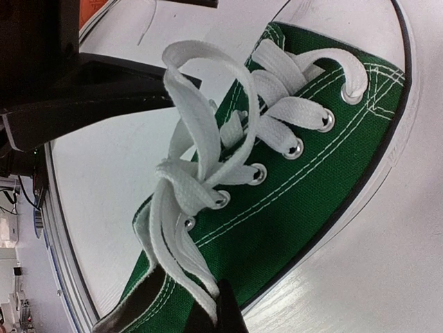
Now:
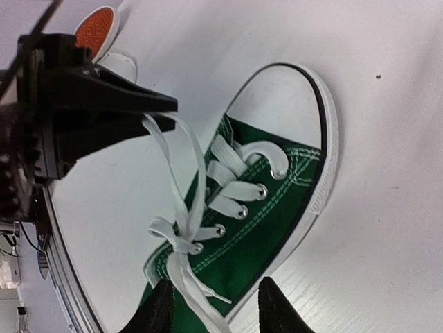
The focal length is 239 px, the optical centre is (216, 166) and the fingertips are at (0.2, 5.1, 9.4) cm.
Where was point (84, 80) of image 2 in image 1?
out of view
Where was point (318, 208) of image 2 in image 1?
[395, 156]
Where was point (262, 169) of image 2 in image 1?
[328, 86]
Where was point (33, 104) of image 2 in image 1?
out of view
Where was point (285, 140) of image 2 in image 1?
[360, 51]
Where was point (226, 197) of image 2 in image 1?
[275, 119]
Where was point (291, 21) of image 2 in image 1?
out of view
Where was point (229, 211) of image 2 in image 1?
[277, 143]
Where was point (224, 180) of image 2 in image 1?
[272, 97]
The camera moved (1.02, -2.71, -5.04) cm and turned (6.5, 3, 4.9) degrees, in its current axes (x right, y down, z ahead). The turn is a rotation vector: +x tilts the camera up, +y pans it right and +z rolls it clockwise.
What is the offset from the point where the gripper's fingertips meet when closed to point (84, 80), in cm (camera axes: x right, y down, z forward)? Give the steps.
Same point in image 1: out of view, so can't triangulate
Estimated depth ≈ 11.2 cm
Right of the camera ≈ -7.2 cm
Down from the camera ≈ -4.7 cm
From the fingertips = (right, down, depth) - fingertips = (-7.2, -4.7, 11.2) - (0.2, 5.1, 9.4) = (-7.4, -9.8, 1.8) cm
Between the fingers? no
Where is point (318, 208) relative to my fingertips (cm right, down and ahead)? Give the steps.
Same point in image 1: (395, 156)
Lens distortion: too large to triangulate
Estimated depth ≈ 14.0 cm
Right of the camera ≈ 6.4 cm
Down from the camera ≈ 2.6 cm
From the fingertips = (right, down, depth) - fingertips = (6.4, 2.6, 14.0) - (0.2, 5.1, 9.4) = (6.2, -2.5, 4.6) cm
Between the fingers? no
